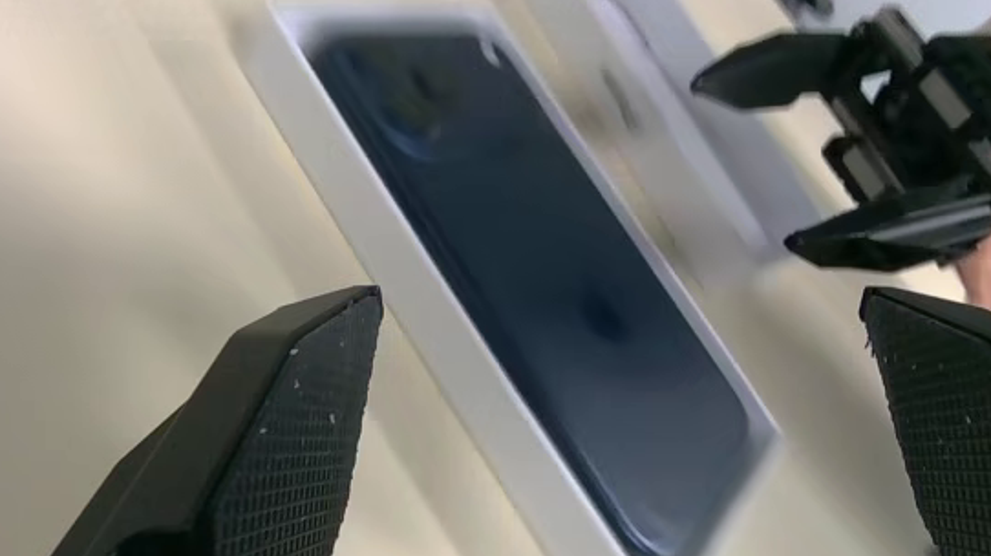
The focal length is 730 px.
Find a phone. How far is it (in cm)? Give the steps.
Pixel: (571, 310)
Edge pixels: (384, 34), (714, 518)
Span in pixels = √((714 - 384)² + (518 - 34)²) = 586 px
True span ≈ 15.9 cm
Depth = focal length · true span / span in pixels = 730 · 15.9 / 586 = 19.8 cm
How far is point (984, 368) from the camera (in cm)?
7.6
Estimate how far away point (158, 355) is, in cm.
13.4
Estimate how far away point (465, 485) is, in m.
0.163
